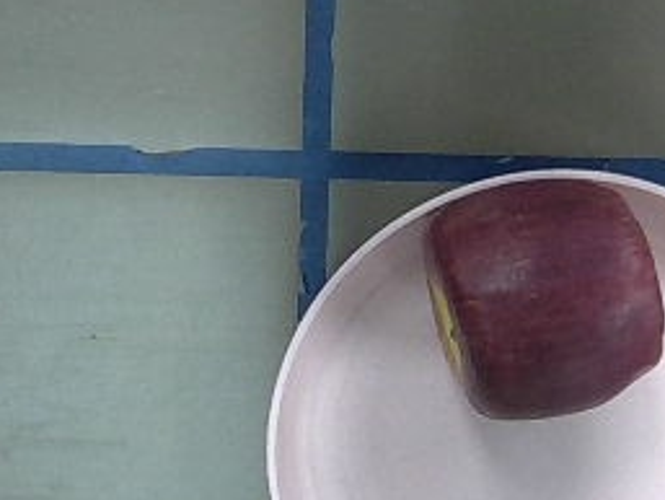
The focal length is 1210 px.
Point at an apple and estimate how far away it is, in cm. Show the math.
Pixel: (544, 288)
Opposite edges: (523, 182), (569, 413)
Apparent span = √((569 - 523)² + (413 - 182)²) = 236 px
Actual span ≈ 7.2 cm
Distance = focal length × actual span / apparent span = 1210 × 7.2 / 236 = 36.9 cm
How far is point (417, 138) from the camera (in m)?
0.420
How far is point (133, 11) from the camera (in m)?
0.409
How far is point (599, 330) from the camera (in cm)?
35.5
